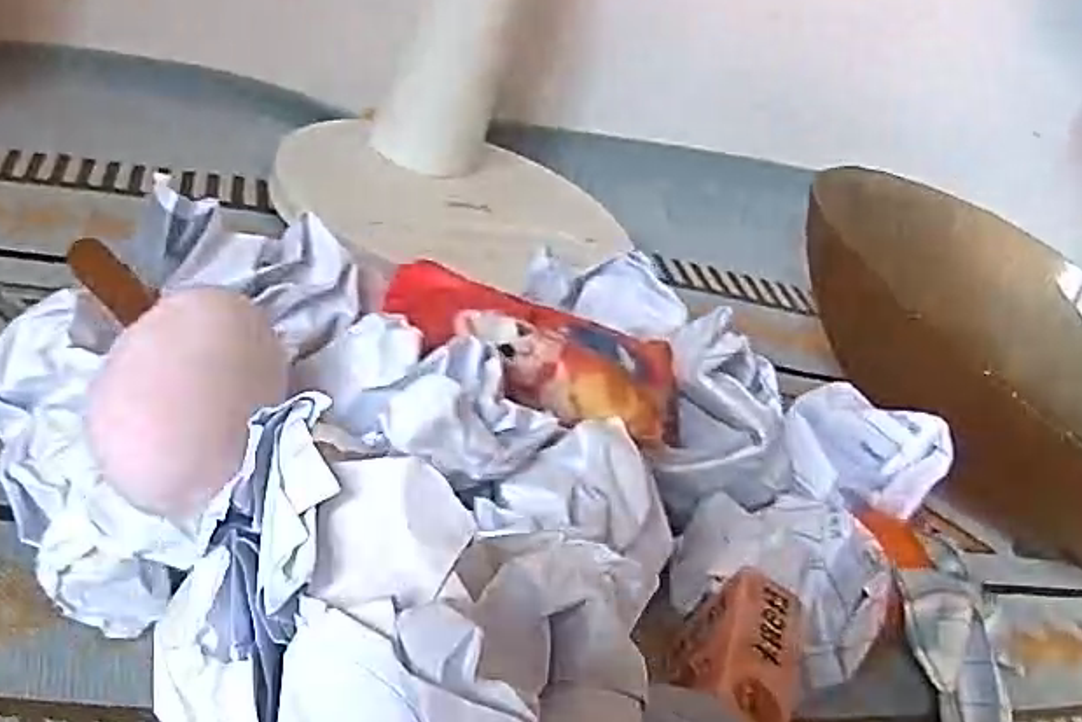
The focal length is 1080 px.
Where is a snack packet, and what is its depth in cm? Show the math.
Pixel: (542, 347)
Endpoints: (378, 302), (674, 403)
Size in the image = √((674 − 378)² + (403 − 302)²) = 313 px
True size ≈ 8.7 cm
Distance = focal length × true size ÷ size in the image = 1080 × 8.7 ÷ 313 = 30.0 cm
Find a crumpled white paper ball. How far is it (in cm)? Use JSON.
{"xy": [420, 714], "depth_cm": 10.8}
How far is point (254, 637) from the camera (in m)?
0.113
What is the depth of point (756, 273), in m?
0.523
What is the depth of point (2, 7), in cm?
44.7
